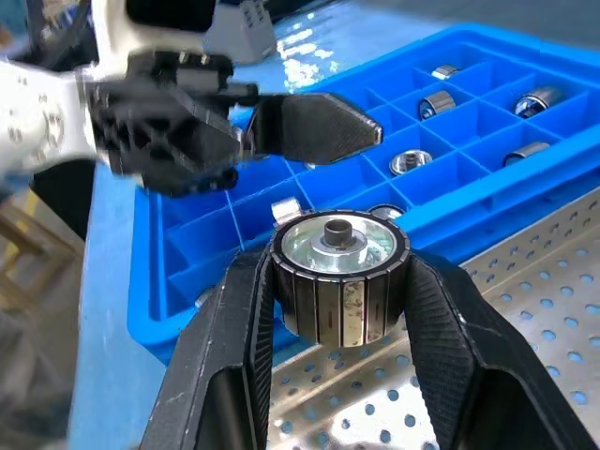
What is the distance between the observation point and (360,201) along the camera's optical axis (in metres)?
0.241

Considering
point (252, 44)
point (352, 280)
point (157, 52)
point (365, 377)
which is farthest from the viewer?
point (252, 44)

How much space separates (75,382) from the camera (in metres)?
0.234

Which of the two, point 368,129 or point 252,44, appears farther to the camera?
point 252,44

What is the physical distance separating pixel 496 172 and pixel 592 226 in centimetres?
7.4

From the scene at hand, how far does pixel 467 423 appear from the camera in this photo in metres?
0.062

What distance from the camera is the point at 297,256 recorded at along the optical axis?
9.0 cm

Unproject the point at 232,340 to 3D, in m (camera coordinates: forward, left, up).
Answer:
(0.061, 0.010, -0.019)

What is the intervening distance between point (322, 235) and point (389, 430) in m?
0.127

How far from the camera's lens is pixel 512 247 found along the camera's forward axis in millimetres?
197

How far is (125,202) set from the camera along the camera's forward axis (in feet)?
1.291

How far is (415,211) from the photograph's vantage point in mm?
194

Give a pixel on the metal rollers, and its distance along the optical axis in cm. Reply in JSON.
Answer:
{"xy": [339, 278], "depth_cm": 8.0}

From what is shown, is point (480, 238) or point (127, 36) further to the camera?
point (480, 238)

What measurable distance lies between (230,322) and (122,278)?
26.2 centimetres

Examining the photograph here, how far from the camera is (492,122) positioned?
0.279 m

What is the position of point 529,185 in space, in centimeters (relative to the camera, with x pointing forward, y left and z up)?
(19.9, -12.7, 2.1)

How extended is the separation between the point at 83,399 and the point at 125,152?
17.4cm
